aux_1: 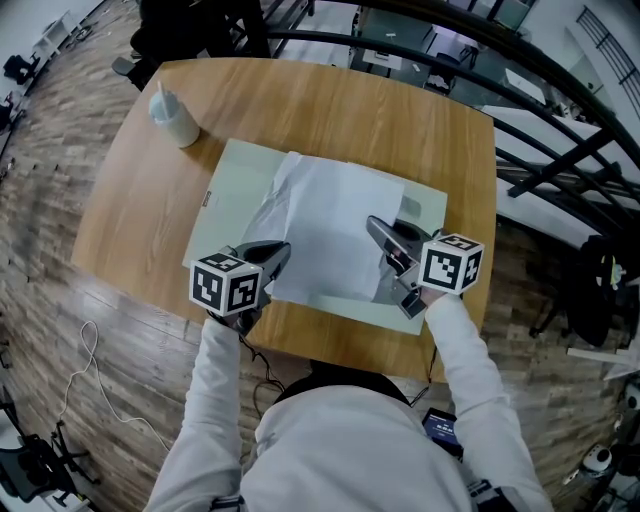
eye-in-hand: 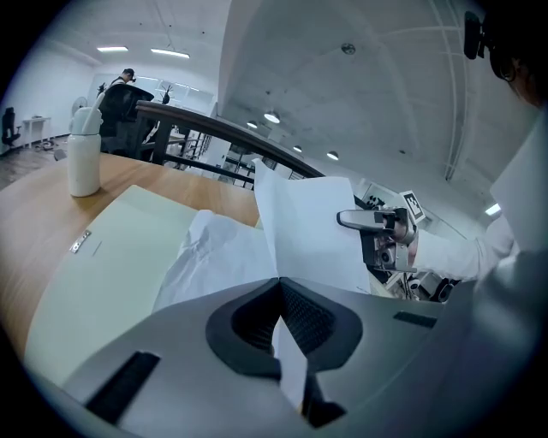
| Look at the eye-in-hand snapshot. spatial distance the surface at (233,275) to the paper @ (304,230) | 13.4 centimeters. |
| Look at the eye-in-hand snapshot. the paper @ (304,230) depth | 18.0 centimeters. |
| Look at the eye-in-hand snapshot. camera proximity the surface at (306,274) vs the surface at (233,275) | The surface at (306,274). |
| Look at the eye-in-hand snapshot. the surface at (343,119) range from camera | 336.2 centimeters. |
